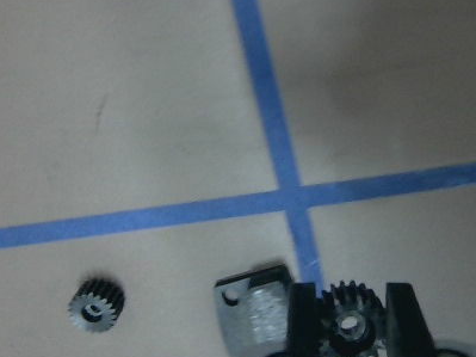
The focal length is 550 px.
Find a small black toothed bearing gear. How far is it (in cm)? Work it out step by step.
Location: (96, 307)
Endpoints: (84, 329), (108, 281)
Size in pixels = √((108 − 84)² + (329 − 281)²) = 54 px
True size ≈ 2.4 cm
Depth = focal length × true size / size in pixels = 550 × 2.4 / 54 = 24.4 cm
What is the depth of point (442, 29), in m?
0.199
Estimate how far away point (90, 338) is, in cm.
24.2
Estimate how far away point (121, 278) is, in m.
0.233
